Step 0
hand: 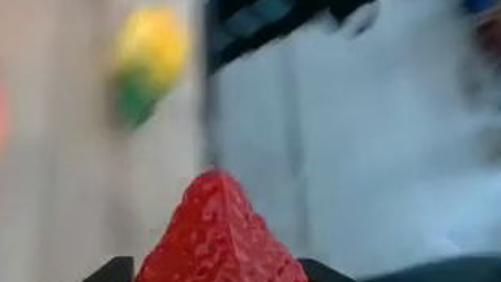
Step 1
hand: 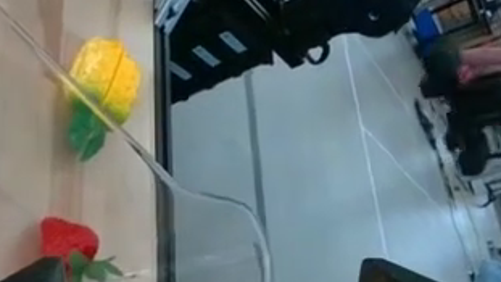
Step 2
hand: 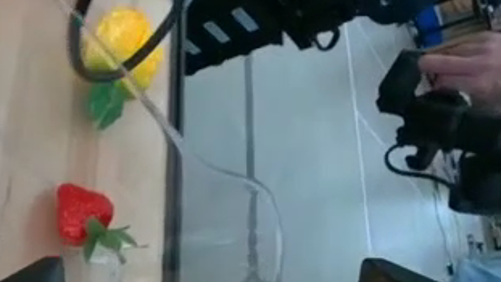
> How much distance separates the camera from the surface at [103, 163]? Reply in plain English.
Roughly 32.9 centimeters from the viewpoint.
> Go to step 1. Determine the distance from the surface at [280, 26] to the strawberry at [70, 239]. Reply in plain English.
My estimate is 47.8 centimeters.
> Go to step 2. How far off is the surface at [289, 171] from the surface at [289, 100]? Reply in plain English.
Straight line: 43.8 centimeters.
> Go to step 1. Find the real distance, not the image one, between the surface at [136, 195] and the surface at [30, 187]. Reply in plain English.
approx 9.3 centimeters
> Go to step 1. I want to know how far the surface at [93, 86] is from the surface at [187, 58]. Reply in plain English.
Estimated: 35.7 centimeters.
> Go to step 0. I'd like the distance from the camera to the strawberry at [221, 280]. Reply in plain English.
Roughly 8.2 centimeters.
